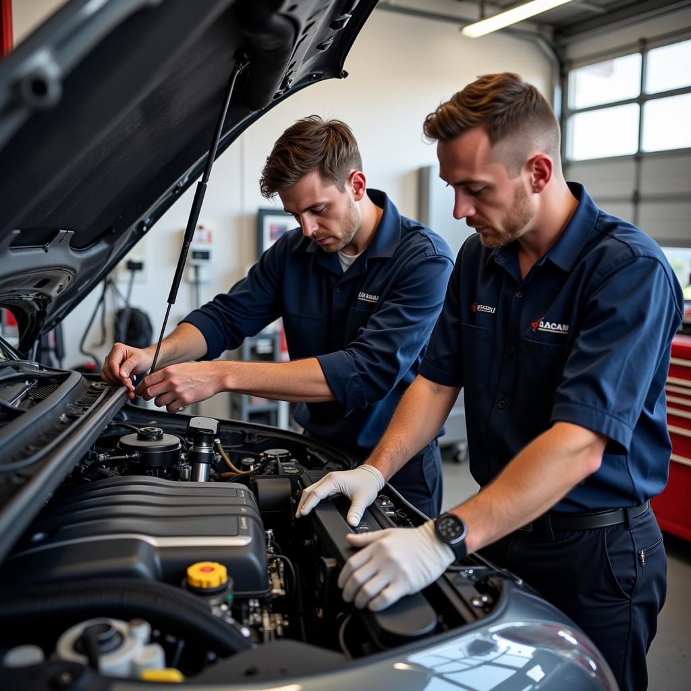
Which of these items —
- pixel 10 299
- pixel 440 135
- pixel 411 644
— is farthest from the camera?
pixel 10 299

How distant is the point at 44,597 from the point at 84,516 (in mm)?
192

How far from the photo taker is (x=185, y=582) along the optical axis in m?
0.88

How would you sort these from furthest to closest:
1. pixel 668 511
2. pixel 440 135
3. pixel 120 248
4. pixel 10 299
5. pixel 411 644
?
pixel 668 511, pixel 120 248, pixel 10 299, pixel 440 135, pixel 411 644

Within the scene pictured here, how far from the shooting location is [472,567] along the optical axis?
3.30 ft

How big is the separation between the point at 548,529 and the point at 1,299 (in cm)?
124

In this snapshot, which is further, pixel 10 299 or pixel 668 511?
pixel 668 511

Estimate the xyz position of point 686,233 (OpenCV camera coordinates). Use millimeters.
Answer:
(2660, -876, 4914)

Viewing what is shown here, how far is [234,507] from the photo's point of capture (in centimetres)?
105

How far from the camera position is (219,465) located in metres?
1.65

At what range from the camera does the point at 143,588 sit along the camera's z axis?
0.79 metres

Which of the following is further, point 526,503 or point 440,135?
point 440,135

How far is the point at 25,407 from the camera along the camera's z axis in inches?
43.6

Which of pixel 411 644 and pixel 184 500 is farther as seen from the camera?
pixel 184 500

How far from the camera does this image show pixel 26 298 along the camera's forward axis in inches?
57.8

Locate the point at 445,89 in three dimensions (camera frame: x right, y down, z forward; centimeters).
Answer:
(84, -215, 529)

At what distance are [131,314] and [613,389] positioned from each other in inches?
148

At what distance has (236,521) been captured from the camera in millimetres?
1004

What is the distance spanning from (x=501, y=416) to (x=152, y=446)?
2.44 feet

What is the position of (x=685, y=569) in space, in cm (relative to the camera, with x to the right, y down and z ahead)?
(160, 106, 297)

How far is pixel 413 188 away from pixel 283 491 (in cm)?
427

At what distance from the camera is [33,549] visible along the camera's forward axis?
878mm

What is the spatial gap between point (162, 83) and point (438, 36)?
4823 mm
